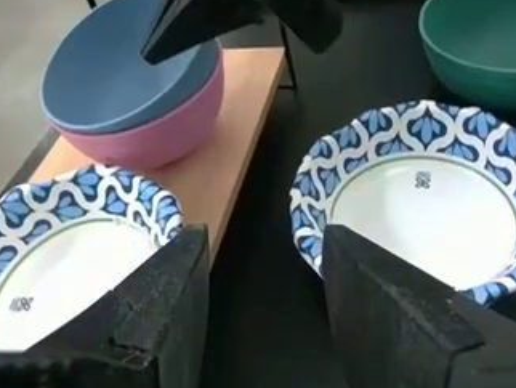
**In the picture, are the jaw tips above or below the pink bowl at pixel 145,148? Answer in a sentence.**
The jaw tips appear below the pink bowl at pixel 145,148 in the picture.

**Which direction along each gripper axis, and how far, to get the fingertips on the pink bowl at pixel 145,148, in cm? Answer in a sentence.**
The hand-frame displacement from the fingertips to the pink bowl at pixel 145,148 is 6.5 centimetres to the left, 6.8 centimetres down and 25.9 centimetres forward.

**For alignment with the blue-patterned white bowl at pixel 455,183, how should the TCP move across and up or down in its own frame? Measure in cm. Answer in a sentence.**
To center the blue-patterned white bowl at pixel 455,183 on the tool axis, the gripper moves 17.1 centimetres to the right and 10.0 centimetres down.

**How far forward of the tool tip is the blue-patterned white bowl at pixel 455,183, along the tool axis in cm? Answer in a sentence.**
The remaining forward travel before the fingers are even with the blue-patterned white bowl at pixel 455,183 is 27.2 centimetres.

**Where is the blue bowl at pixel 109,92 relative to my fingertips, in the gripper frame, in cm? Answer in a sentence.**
The TCP reaches the blue bowl at pixel 109,92 after a tool-frame translation of 10.4 centimetres to the left, 4.4 centimetres down and 33.6 centimetres forward.

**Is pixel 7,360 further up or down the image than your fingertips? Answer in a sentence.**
Pixel 7,360 is further down in the image.

